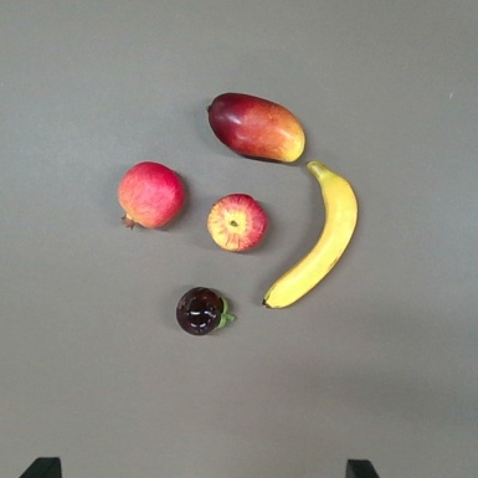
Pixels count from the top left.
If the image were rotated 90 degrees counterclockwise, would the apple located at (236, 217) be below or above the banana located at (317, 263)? below
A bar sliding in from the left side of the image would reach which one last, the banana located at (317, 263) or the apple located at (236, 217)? the banana
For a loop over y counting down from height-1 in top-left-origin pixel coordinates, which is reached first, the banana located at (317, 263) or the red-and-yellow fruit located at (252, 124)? the banana
